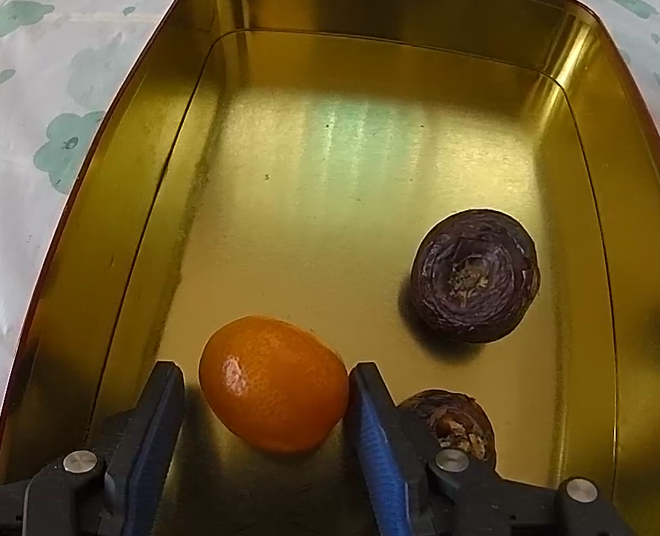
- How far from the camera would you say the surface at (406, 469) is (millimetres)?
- 78 millimetres
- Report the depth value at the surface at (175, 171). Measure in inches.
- 6.4 inches
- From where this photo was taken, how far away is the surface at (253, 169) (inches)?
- 6.5 inches
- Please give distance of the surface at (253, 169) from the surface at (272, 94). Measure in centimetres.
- 4.0 centimetres
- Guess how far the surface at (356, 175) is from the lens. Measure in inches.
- 6.6 inches
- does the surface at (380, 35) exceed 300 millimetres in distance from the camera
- Nope
